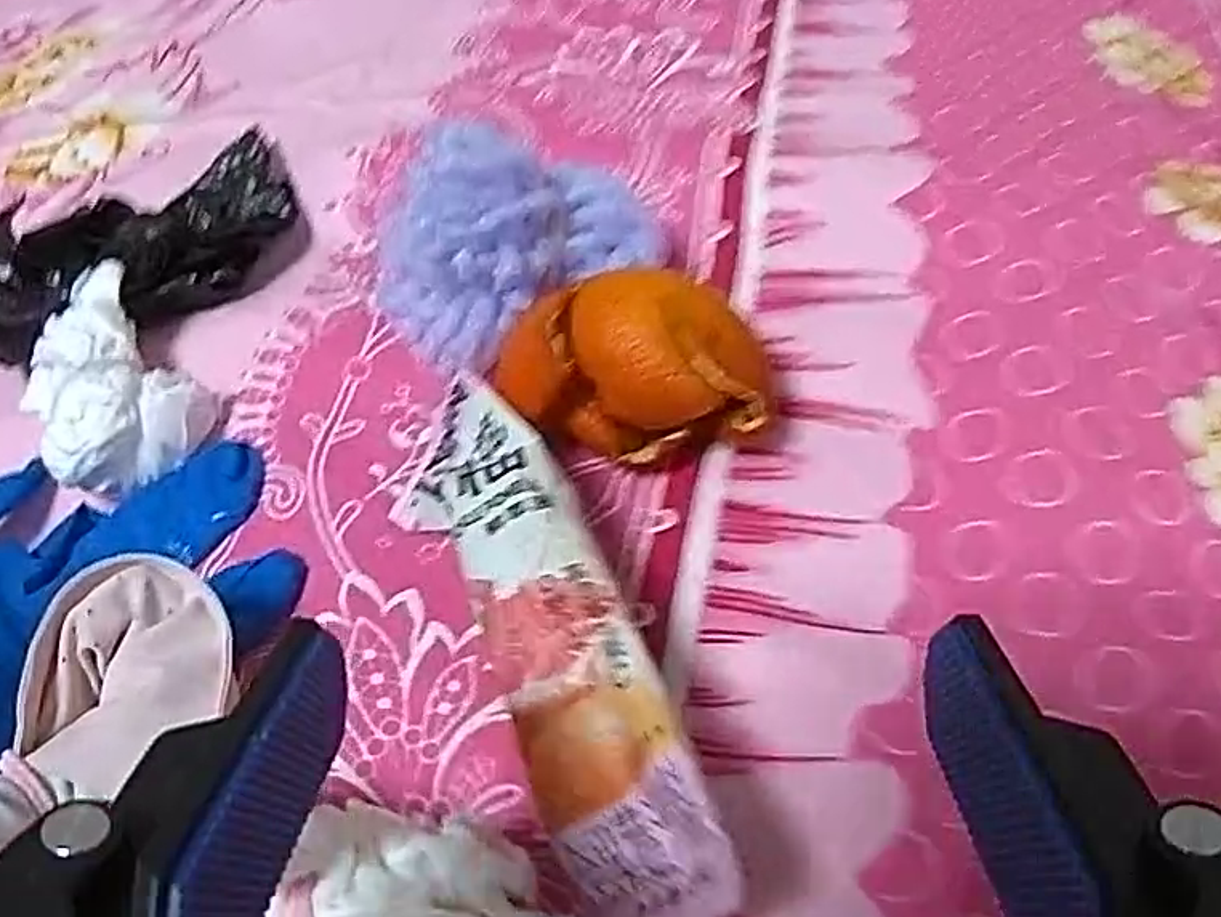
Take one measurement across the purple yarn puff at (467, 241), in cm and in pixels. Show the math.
True size ≈ 6.3 cm
Edge pixels: (376, 299), (586, 167)
Size in the image = sqrt((586 - 376)^2 + (299 - 167)^2) = 248 px
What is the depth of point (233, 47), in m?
0.43
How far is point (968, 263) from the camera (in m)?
0.25
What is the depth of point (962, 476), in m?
0.21
